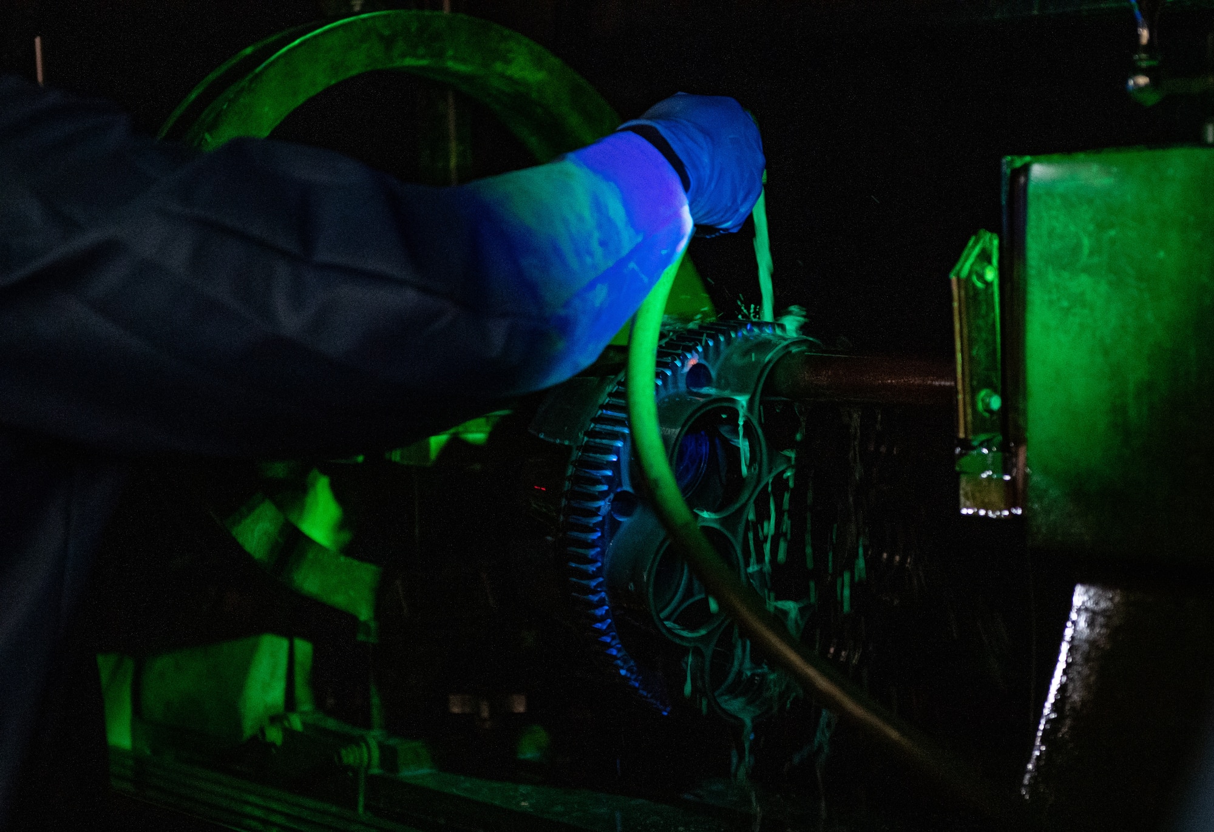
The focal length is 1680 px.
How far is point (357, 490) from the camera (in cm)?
154.4
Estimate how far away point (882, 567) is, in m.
1.456
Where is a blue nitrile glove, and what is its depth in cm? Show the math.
Pixel: (708, 155)
Edges: (671, 96), (745, 217)
Apparent span = sqrt((745 - 671)^2 + (217 - 96)^2) = 142 px
Actual span: about 10.8 cm
Depth = focal length * actual span / apparent span = 1680 * 10.8 / 142 = 127.8 cm
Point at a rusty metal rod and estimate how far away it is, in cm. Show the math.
Pixel: (863, 380)
Edges: (768, 377), (955, 382)
Apparent span = sqrt((955 - 768)^2 + (382 - 377)^2) = 187 px
Actual span: about 13.9 cm
Depth = focal length * actual span / apparent span = 1680 * 13.9 / 187 = 124.9 cm
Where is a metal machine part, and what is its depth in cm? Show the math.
Pixel: (726, 510)
Edges: (668, 710), (708, 324)
Apparent span = sqrt((708 - 668)^2 + (710 - 324)^2) = 388 px
Actual span: about 30.2 cm
Depth = focal length * actual span / apparent span = 1680 * 30.2 / 388 = 130.8 cm
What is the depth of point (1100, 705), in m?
0.970
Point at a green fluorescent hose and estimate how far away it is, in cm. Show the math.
Pixel: (743, 597)
Edges: (631, 335), (995, 815)
Apparent span = sqrt((995 - 631)^2 + (815 - 335)^2) = 602 px
Actual span: about 39.7 cm
Depth = focal length * actual span / apparent span = 1680 * 39.7 / 602 = 110.8 cm
